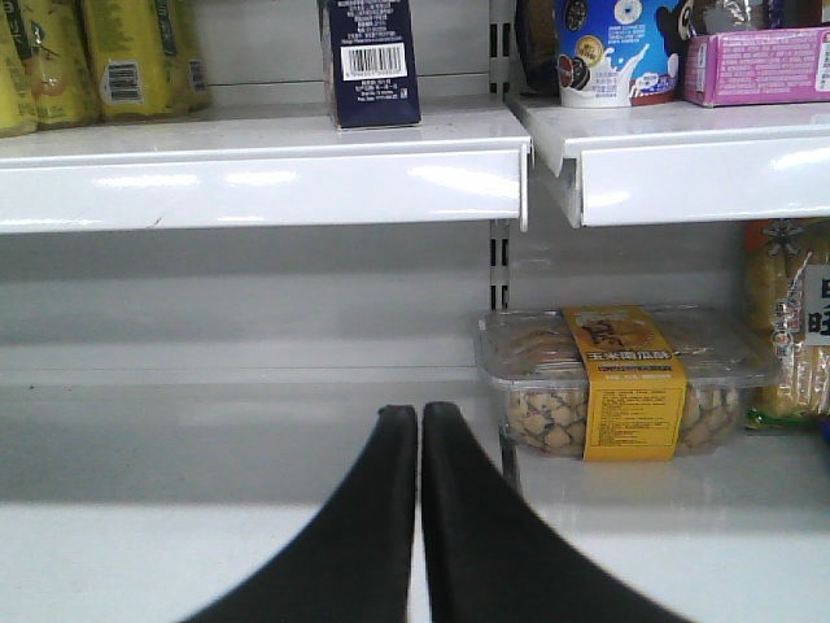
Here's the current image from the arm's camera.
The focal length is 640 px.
From the camera, how far is the yellow label at (624, 383)? Answer in cm. 49.8 cm
For my lab report, what is the width of the yellow label at (624, 383)? Answer in cm. 7.2 cm
